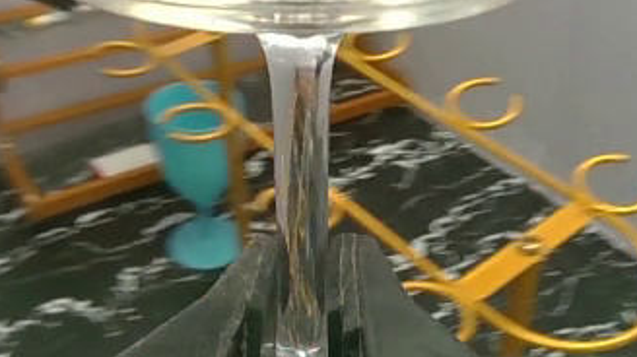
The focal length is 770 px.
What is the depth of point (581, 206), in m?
0.32
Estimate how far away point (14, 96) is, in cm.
87.9
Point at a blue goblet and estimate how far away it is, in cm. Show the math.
Pixel: (202, 243)
Edge pixels: (178, 85), (208, 269)
Span in the image = sqrt((208 - 178)^2 + (269 - 85)^2) = 186 px
True span ≈ 18.3 cm
Distance from the camera = focal length * true span / span in the image = 770 * 18.3 / 186 = 75.8 cm
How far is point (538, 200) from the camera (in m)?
0.85
